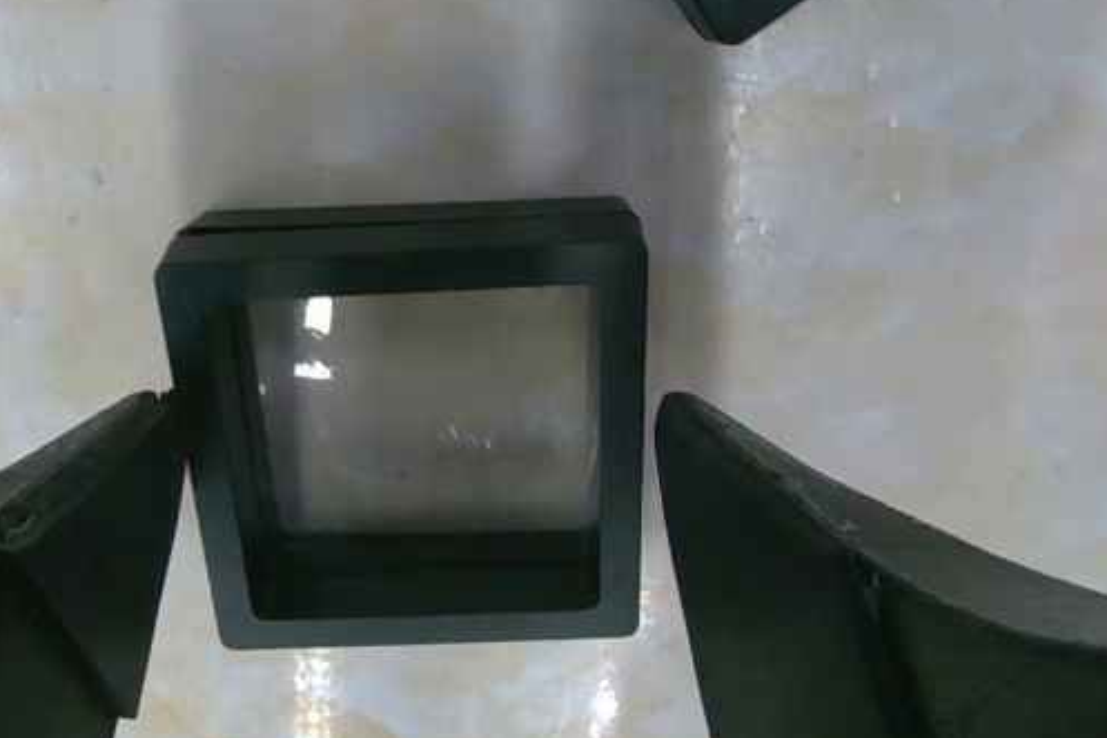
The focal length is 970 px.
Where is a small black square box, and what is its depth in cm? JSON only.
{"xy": [419, 520], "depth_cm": 17.2}
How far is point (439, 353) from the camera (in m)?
0.16
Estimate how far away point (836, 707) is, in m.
0.08
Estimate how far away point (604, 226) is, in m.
0.14
